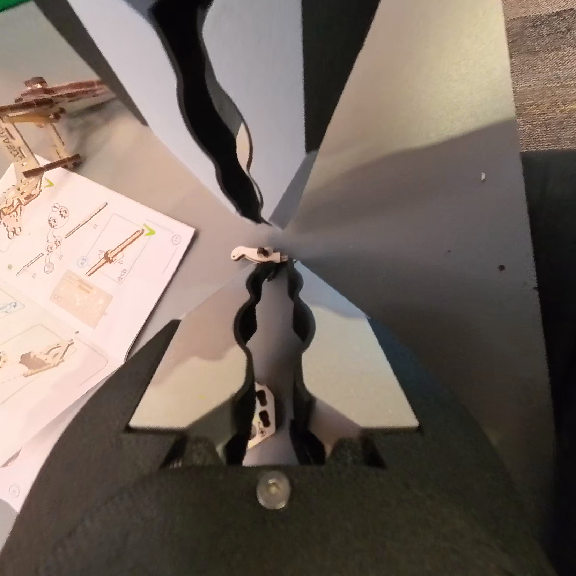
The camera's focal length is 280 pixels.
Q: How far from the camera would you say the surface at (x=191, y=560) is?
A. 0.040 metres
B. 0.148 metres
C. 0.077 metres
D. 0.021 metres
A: A
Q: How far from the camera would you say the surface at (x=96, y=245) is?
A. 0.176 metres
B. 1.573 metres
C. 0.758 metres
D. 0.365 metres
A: A
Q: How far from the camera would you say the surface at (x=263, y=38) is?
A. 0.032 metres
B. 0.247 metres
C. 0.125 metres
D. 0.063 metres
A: D
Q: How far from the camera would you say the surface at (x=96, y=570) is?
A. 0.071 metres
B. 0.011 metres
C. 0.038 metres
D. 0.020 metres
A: C
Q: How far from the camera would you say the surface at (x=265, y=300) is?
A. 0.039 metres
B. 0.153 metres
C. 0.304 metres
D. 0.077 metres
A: B
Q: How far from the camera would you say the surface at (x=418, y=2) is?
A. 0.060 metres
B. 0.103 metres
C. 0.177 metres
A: C
